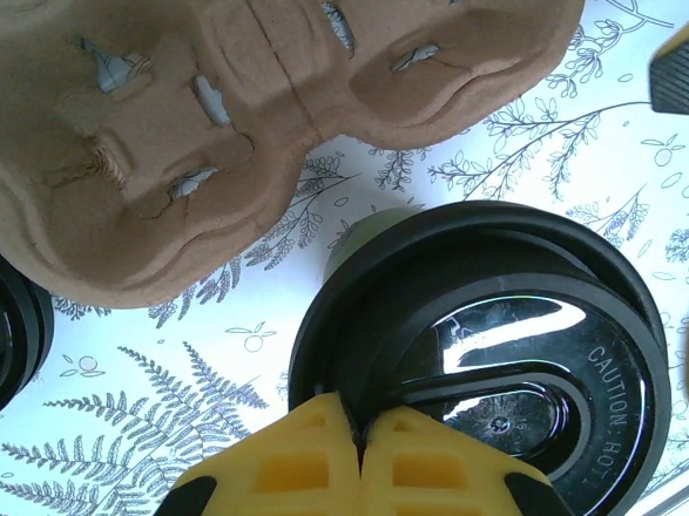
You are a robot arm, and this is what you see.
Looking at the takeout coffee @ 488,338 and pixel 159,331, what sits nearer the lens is the takeout coffee @ 488,338.
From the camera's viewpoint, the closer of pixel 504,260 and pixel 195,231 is pixel 504,260.
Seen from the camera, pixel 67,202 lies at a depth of 6.3 in.
